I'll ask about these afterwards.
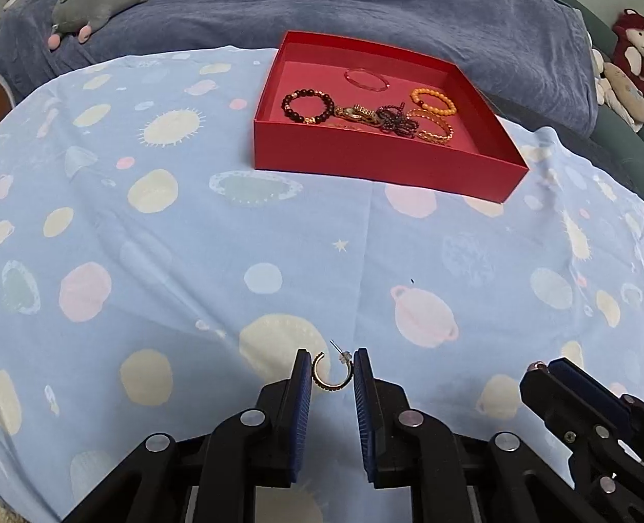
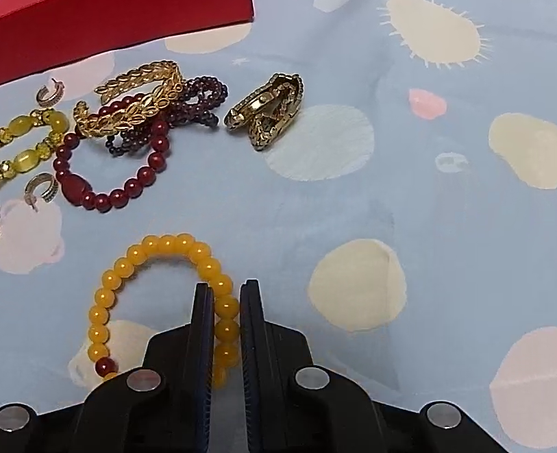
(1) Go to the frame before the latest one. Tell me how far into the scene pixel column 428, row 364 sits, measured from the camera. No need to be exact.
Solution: 7 inches.
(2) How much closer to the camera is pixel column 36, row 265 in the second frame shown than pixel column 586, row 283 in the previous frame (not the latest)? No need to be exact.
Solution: 3 inches.
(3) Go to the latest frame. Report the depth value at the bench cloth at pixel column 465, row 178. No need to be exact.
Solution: 6 inches.
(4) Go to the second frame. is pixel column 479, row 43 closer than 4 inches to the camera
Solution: No.
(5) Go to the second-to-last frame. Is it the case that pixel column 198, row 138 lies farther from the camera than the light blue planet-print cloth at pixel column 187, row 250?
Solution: Yes.
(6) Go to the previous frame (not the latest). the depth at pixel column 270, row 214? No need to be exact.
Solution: 9 inches.
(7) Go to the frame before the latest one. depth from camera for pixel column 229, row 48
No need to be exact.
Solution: 15 inches.
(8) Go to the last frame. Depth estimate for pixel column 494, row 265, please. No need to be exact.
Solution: 6 inches.
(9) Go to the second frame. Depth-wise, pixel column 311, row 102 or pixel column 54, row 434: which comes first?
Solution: Pixel column 54, row 434.
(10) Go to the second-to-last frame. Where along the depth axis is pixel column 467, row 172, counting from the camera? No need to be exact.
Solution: 10 inches.
